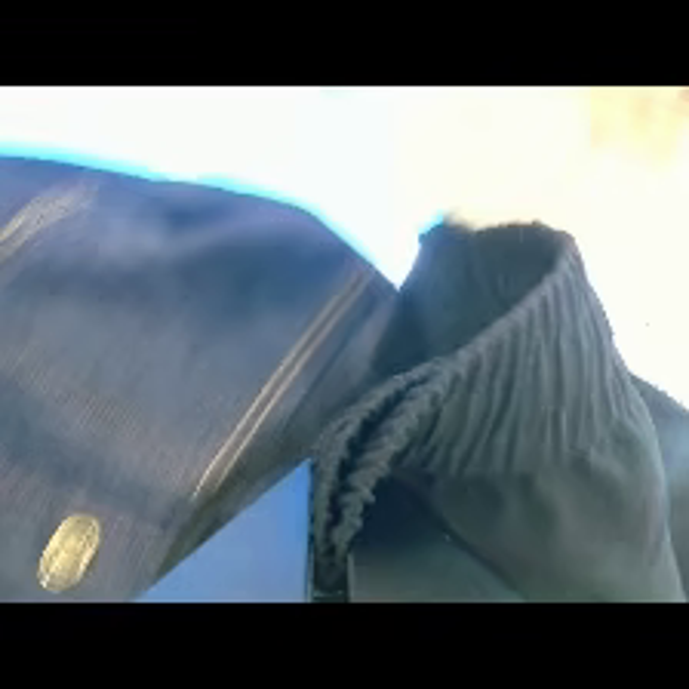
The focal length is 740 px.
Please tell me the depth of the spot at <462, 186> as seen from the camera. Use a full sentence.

From the lens, the spot at <462, 186> is about 37.5 cm away.

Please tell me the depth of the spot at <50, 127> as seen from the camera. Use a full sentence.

From the lens, the spot at <50, 127> is about 33.3 cm away.

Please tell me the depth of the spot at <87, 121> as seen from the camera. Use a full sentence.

From the lens, the spot at <87, 121> is about 33.7 cm away.

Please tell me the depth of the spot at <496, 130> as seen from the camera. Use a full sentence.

From the lens, the spot at <496, 130> is about 38.2 cm away.

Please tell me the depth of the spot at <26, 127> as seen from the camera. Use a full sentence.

From the lens, the spot at <26, 127> is about 33.0 cm away.

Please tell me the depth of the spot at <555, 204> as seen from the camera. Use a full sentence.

From the lens, the spot at <555, 204> is about 38.4 cm away.

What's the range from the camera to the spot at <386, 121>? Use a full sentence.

The spot at <386, 121> has a depth from the camera of 37.0 cm.

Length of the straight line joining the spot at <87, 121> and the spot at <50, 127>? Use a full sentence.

A string stretched from the spot at <87, 121> to the spot at <50, 127> would measure 1.6 cm.

